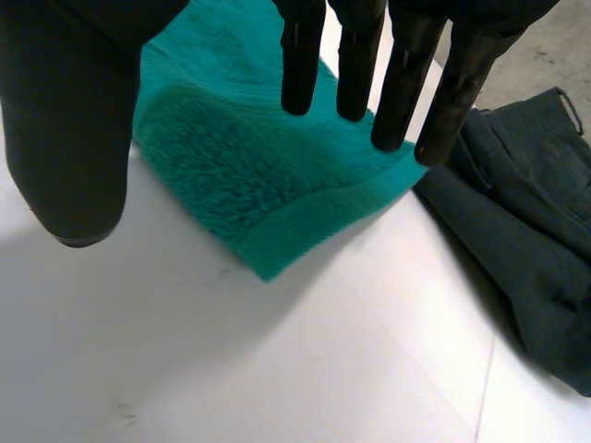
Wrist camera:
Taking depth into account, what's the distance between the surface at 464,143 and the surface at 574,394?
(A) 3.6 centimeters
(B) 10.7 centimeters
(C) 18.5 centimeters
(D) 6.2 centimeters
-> C
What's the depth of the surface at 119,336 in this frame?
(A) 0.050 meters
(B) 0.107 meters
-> B
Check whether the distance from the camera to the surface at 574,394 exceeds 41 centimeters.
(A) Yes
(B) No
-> B
